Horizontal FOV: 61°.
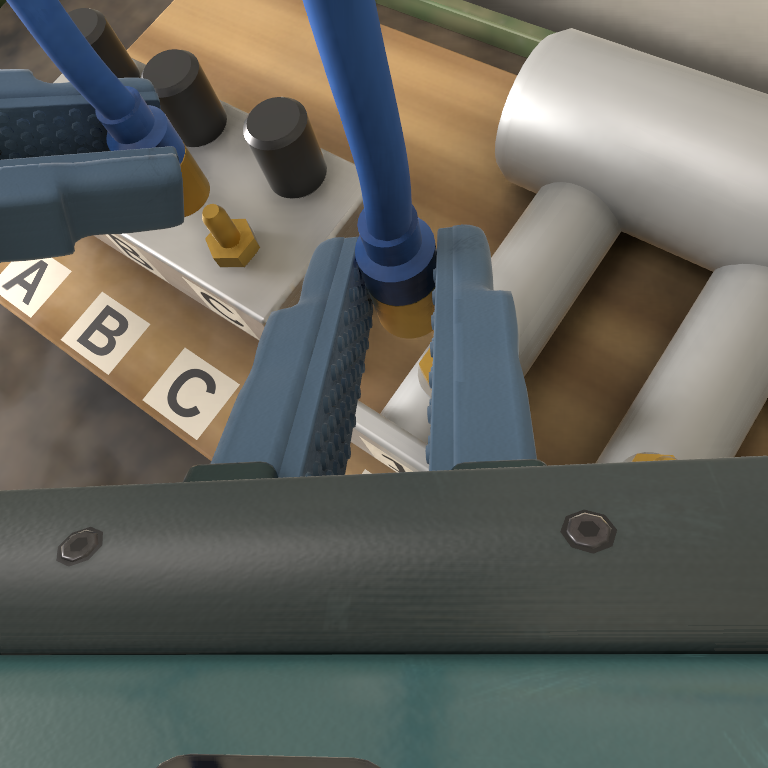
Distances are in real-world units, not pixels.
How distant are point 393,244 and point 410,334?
34 millimetres

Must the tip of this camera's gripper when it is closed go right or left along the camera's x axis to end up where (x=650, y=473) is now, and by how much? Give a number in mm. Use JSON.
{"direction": "right", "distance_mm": 21}

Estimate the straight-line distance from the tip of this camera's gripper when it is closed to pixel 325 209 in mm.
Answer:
89

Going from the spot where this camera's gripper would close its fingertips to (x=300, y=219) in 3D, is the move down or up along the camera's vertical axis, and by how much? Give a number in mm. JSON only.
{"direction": "up", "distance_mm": 32}

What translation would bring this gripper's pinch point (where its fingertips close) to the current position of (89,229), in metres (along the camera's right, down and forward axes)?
(-0.080, -0.014, 0.017)

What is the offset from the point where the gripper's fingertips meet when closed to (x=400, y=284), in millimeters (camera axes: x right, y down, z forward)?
(-1, 6, -16)

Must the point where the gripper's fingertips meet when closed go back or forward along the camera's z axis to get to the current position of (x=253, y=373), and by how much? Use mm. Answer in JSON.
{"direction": "back", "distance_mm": 41}

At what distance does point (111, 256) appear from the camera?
281 mm

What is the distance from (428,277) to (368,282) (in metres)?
0.013

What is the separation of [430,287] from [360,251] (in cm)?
1.7

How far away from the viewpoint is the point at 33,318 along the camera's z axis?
0.906 feet

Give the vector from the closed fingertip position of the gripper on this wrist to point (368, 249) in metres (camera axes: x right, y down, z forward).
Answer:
(-0.008, -0.001, -0.020)

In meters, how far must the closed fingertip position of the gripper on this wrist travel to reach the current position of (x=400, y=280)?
0.018

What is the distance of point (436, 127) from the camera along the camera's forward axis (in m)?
0.276

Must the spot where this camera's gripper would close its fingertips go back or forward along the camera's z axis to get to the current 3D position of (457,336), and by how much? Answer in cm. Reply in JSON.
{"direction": "back", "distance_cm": 4.3}

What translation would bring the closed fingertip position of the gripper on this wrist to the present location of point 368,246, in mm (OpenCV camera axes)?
(-8, -1, -22)

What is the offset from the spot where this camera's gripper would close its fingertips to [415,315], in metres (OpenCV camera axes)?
(0.002, 0.011, -0.003)

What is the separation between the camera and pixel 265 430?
0.315 ft

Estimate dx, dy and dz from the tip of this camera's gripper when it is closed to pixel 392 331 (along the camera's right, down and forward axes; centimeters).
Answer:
(-0.3, 1.4, 0.6)

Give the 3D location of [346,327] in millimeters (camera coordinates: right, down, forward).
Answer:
(-7, -11, 125)
